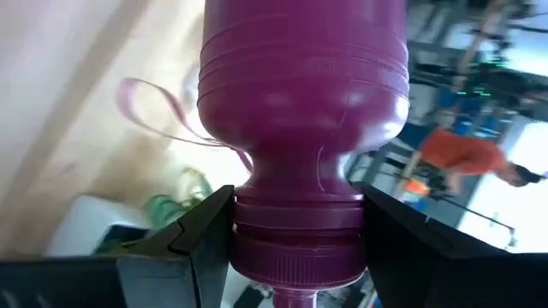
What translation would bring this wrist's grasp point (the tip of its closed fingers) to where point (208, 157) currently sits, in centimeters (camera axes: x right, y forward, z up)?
(-9.6, 27.0, 1.4)

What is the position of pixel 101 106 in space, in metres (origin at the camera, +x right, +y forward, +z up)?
(-0.151, 0.246, 0.043)

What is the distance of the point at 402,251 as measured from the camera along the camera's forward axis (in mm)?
71

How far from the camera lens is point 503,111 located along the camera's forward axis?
2.817 meters

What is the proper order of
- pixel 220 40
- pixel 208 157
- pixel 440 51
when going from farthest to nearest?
1. pixel 440 51
2. pixel 208 157
3. pixel 220 40

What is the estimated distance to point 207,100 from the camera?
0.087m

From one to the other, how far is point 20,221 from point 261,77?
272mm

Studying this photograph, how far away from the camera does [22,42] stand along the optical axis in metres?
0.189

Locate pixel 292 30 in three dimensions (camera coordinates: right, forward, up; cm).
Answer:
(0.6, 7.5, 3.4)

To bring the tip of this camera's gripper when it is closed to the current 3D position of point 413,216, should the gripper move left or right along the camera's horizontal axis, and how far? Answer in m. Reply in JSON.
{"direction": "right", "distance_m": 0.028}

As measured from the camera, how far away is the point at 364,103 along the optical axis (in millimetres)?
77

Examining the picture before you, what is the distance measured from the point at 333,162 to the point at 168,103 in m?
0.254

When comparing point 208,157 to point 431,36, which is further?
point 431,36

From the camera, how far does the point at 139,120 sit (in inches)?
10.99

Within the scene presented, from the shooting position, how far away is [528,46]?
266.9 centimetres

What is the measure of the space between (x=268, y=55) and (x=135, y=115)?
239mm

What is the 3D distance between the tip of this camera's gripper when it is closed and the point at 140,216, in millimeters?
199

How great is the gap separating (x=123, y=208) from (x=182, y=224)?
21.9 centimetres

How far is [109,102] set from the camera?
0.249 meters

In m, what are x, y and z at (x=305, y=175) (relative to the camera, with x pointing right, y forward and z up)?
(0.010, 0.083, -0.006)

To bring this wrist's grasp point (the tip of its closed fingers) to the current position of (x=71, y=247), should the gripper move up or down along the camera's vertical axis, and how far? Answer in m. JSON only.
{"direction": "down", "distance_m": 0.059}

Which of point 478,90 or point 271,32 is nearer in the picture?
point 271,32

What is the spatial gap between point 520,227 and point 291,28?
3.613 metres

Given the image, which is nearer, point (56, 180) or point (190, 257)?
point (190, 257)

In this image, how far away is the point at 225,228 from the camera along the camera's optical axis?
0.088 meters

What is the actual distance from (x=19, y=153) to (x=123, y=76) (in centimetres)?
10.0

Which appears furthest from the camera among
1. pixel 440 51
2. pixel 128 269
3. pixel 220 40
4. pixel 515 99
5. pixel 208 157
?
pixel 440 51
